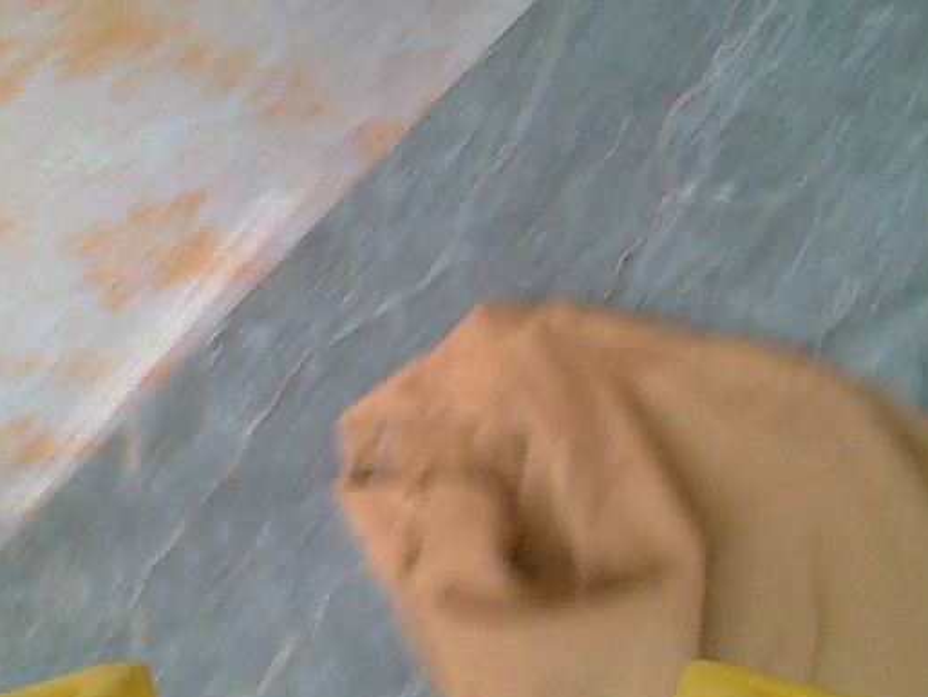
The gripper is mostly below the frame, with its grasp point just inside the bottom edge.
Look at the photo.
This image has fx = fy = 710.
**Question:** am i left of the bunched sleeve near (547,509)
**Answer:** Yep.

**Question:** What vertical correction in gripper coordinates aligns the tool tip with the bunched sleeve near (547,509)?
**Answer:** Down by 24 mm.

